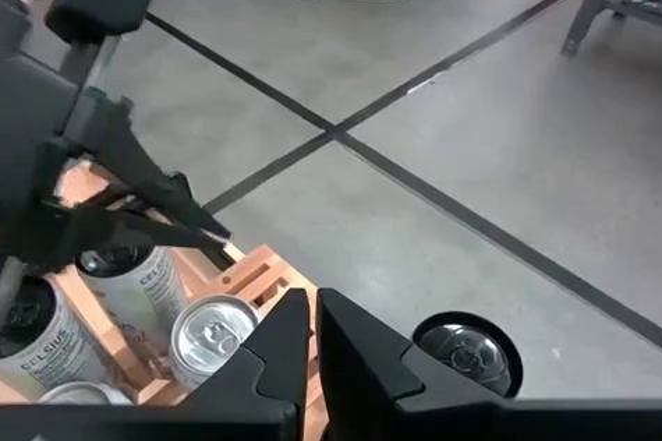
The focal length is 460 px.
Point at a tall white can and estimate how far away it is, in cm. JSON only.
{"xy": [128, 274], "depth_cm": 27.3}
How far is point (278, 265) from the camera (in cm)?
45.6
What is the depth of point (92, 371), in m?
0.295
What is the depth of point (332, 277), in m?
1.630
